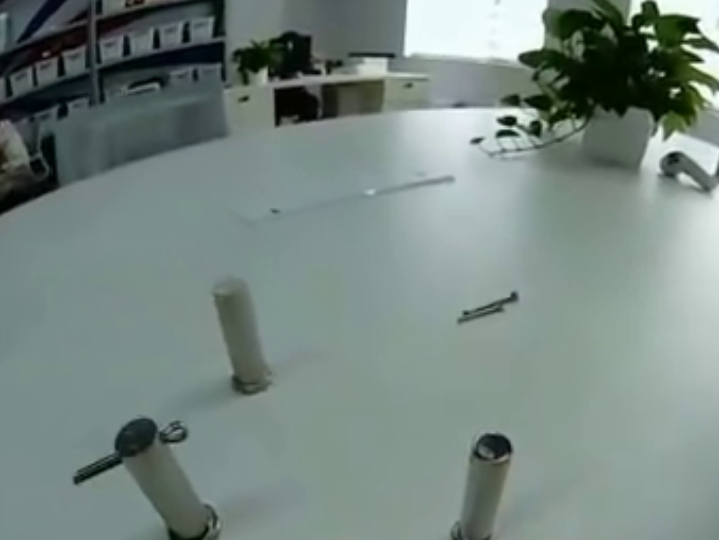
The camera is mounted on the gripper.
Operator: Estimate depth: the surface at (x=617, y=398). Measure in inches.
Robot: About 8.9 in.
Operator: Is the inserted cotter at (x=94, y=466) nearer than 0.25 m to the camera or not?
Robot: Yes.
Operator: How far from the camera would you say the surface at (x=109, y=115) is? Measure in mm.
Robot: About 918 mm.
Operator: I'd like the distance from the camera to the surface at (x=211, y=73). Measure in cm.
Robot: About 458.3 cm.
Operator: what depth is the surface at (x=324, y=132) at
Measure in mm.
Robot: About 958 mm.
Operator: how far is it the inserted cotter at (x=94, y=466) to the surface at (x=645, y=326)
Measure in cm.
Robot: About 35.8 cm.
